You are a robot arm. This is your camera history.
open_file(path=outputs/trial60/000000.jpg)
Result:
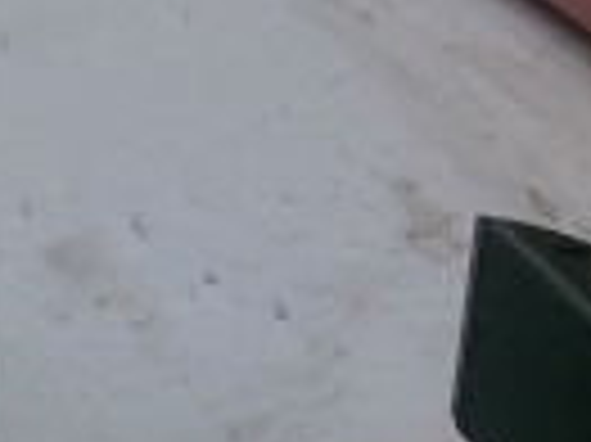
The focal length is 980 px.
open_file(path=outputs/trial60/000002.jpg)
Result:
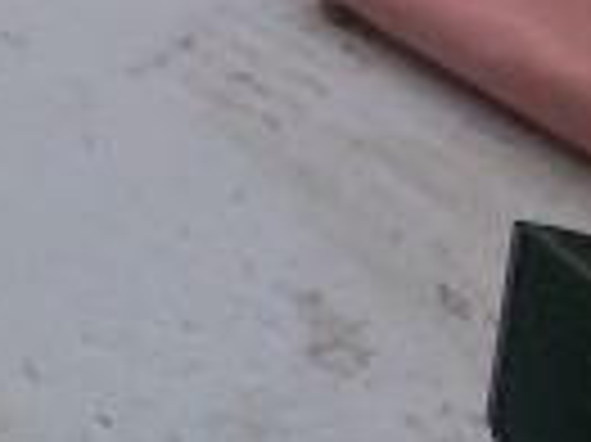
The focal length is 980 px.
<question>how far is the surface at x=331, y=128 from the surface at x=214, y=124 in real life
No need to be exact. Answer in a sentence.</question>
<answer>The direct distance between the surface at x=214, y=124 and the surface at x=331, y=128 works out to 3 centimeters.</answer>
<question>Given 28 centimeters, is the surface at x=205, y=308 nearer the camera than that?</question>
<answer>Yes</answer>
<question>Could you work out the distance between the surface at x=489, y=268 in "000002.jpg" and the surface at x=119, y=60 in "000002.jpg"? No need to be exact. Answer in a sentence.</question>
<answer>Taking depth into account, the surface at x=489, y=268 in "000002.jpg" and the surface at x=119, y=60 in "000002.jpg" are 11 centimeters apart.</answer>
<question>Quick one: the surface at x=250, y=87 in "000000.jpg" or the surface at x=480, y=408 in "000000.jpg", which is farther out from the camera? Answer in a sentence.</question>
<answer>From the camera's viewpoint, the farther of the surface at x=480, y=408 in "000000.jpg" and the surface at x=250, y=87 in "000000.jpg" is the surface at x=250, y=87 in "000000.jpg".</answer>
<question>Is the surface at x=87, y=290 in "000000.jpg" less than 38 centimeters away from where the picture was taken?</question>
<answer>Yes</answer>
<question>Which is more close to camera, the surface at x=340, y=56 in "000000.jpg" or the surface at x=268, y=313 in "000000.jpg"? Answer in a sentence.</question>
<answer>Comparing the surface at x=340, y=56 in "000000.jpg" and the surface at x=268, y=313 in "000000.jpg", the smaller distance from the camera belongs to the surface at x=268, y=313 in "000000.jpg".</answer>
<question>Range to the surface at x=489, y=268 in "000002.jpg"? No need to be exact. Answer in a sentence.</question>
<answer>The z-distance from the camera to the surface at x=489, y=268 in "000002.jpg" is 23 centimeters.</answer>
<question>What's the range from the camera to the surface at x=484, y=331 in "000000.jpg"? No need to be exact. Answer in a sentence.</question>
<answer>The range from the camera to the surface at x=484, y=331 in "000000.jpg" is 11 centimeters.</answer>
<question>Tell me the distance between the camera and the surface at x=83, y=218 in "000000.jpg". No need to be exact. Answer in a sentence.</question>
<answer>The surface at x=83, y=218 in "000000.jpg" sits 18 centimeters from the camera.</answer>
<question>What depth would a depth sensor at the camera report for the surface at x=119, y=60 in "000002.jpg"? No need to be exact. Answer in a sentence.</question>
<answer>Relative to the camera, the surface at x=119, y=60 in "000002.jpg" sits at a depth of 25 centimeters.</answer>
